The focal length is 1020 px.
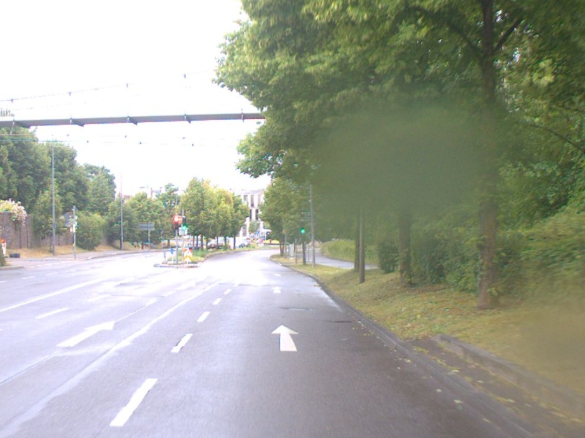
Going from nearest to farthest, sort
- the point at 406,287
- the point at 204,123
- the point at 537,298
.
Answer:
the point at 537,298 < the point at 406,287 < the point at 204,123

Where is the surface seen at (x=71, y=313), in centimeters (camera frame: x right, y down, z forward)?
(-508, 206, 2347)

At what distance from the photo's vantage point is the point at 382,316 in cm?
2029

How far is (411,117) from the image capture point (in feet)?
75.2

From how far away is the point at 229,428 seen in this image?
8.67 m

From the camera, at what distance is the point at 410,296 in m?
23.4

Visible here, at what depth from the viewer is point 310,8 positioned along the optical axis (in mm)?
15192

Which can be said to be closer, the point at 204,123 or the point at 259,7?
the point at 259,7

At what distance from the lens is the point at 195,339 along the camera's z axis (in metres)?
17.2

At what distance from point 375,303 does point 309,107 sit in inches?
189

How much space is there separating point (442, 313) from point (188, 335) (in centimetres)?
443

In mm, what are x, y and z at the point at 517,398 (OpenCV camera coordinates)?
(2112, 1610, 9557)

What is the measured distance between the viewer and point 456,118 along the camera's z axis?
24060mm

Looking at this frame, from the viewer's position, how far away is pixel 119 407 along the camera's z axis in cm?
971

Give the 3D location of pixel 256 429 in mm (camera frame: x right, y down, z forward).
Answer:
(-308, 1728, 8764)

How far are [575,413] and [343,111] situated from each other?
15.7 meters

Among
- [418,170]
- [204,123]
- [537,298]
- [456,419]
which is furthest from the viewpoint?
[204,123]

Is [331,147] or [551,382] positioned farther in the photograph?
[331,147]

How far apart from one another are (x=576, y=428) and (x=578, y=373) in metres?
2.07

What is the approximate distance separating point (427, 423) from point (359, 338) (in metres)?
8.65

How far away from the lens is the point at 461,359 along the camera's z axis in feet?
42.0

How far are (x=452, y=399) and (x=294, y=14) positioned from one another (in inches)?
303

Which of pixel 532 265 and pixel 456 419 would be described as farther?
pixel 532 265
